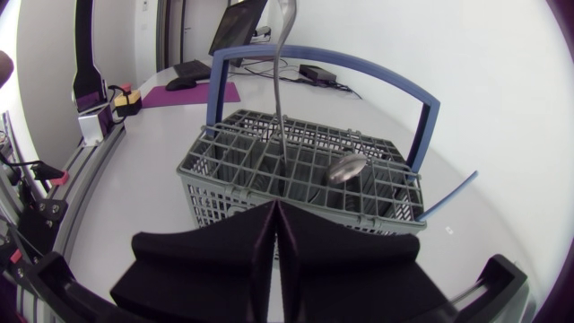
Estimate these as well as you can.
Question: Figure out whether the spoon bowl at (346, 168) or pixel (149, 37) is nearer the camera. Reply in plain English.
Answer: In the comparison between pixel (149, 37) and the spoon bowl at (346, 168), the closer to the camera is the spoon bowl at (346, 168).

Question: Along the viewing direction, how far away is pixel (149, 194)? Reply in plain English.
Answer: From the lens, pixel (149, 194) is about 27.1 cm away.

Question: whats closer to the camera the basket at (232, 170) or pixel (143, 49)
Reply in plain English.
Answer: Depth-wise, of the basket at (232, 170) and pixel (143, 49), the nearer is the basket at (232, 170).

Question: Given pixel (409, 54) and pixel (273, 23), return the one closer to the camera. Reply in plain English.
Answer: Measured from the camera, the closer of pixel (409, 54) and pixel (273, 23) is pixel (409, 54).

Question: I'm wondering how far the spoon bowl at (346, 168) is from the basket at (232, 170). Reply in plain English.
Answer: The spoon bowl at (346, 168) lies at a distance from the basket at (232, 170) of about 9.0 cm.

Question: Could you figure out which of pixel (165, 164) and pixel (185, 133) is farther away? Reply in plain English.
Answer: Given pixel (165, 164) and pixel (185, 133), the farther one from the lens is pixel (185, 133).

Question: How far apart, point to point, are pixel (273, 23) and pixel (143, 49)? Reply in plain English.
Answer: The distance from pixel (273, 23) to pixel (143, 49) is 176.4 cm.

